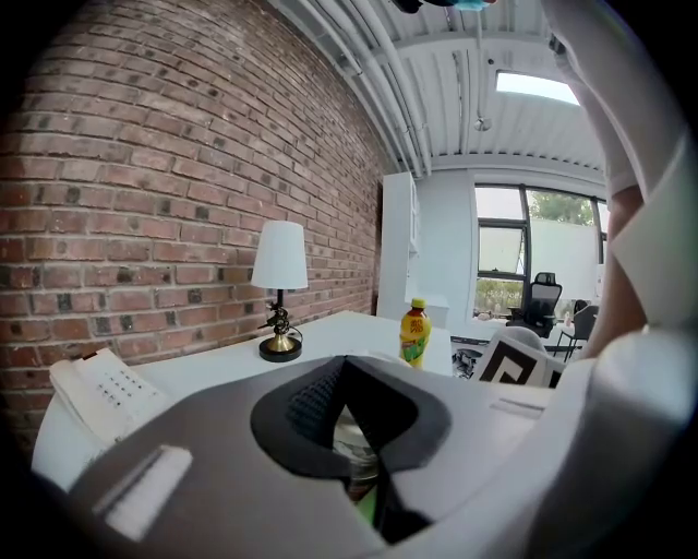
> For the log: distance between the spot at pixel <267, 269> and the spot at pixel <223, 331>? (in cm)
Approximately 28.2 cm.
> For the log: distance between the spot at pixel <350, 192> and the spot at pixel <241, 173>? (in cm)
Approximately 76.6 cm.
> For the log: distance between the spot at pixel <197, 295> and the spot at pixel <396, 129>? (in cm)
Approximately 234.6 cm.
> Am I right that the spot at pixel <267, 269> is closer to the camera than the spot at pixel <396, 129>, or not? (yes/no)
Yes
